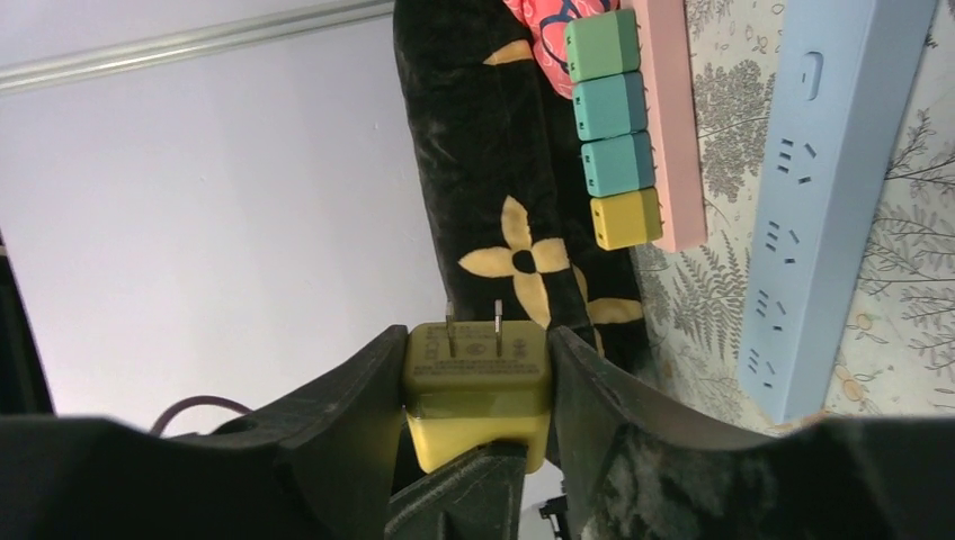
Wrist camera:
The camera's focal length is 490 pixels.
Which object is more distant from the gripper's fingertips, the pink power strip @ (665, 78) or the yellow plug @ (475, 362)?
the pink power strip
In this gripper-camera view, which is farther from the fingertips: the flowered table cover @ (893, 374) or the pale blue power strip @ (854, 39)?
the flowered table cover
